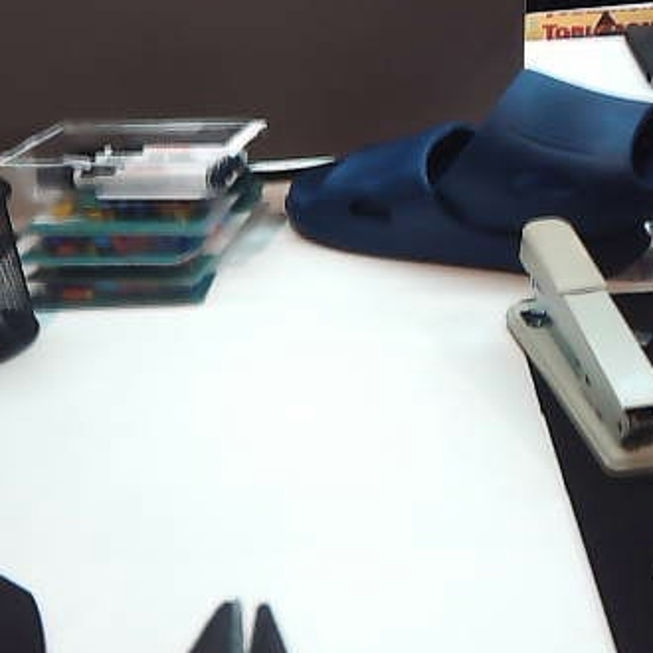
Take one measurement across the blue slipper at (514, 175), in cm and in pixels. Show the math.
Real size ~ 13.3 cm
Edges: (504, 272), (526, 69)
Apparent size = sqrt((526 - 504)**2 + (272 - 69)**2) = 204 px
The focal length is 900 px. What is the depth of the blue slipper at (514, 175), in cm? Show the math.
Distance = focal length * real size / apparent size = 900 * 13.3 / 204 = 58.7 cm
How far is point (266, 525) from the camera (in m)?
0.398
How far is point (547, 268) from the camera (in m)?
0.467
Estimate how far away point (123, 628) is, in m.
0.351
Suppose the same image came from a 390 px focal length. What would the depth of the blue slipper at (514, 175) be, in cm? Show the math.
Distance = focal length * real size / apparent size = 390 * 13.3 / 204 = 25.4 cm
